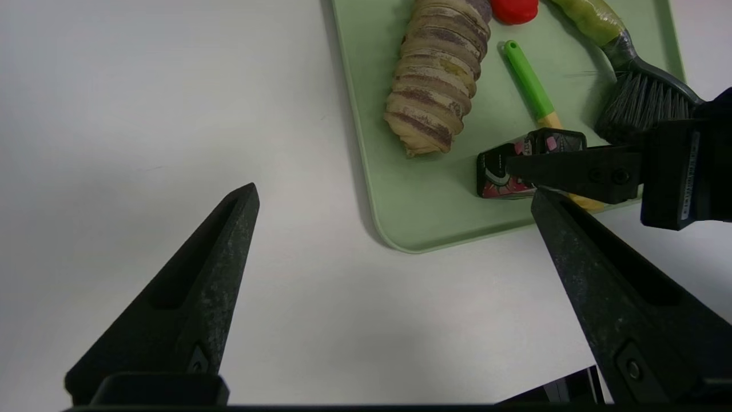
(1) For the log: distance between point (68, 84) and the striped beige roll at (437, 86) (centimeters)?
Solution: About 25.2 cm.
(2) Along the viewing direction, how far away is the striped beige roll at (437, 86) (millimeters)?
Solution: About 271 mm.
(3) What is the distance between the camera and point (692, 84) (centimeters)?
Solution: About 42.0 cm.
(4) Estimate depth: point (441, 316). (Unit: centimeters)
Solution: About 30.3 cm.
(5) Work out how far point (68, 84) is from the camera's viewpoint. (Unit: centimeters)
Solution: About 24.2 cm.
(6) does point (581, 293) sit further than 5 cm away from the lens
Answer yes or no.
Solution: Yes.
